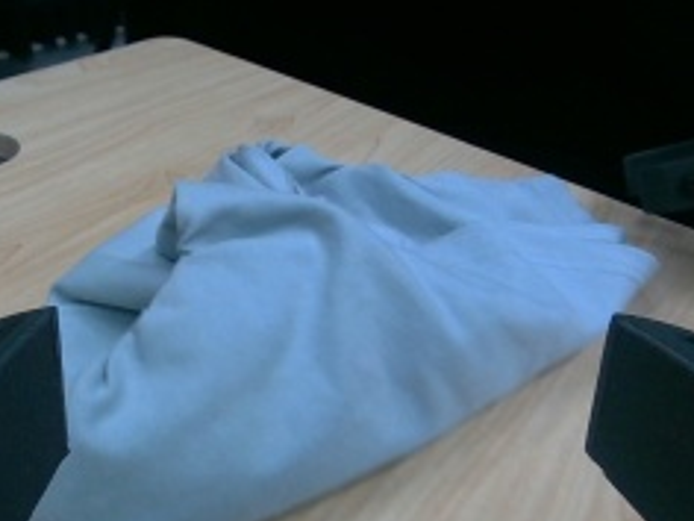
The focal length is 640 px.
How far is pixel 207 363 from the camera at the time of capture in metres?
0.186

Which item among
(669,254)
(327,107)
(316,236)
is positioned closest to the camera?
(316,236)

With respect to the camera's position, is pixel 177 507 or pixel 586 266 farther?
pixel 586 266

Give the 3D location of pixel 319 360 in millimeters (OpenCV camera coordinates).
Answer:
(-9, 32, 204)

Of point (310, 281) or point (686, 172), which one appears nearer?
point (310, 281)

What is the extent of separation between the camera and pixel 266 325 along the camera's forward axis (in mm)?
199

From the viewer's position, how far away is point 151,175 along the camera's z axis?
374 millimetres

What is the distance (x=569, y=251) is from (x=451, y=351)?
0.109 metres

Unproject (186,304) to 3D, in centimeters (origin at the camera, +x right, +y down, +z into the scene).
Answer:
(-5.0, 1.4, 19.3)

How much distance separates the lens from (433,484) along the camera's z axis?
9.05 inches

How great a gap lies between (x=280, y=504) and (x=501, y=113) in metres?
0.417

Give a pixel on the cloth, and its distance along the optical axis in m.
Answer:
(301,319), 0.207 m

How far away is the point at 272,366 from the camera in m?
0.195

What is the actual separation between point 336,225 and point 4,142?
27.1 centimetres

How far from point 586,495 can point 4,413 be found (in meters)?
0.220

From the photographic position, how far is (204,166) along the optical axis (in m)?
0.391

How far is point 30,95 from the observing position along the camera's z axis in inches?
17.32

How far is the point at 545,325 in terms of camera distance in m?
0.254
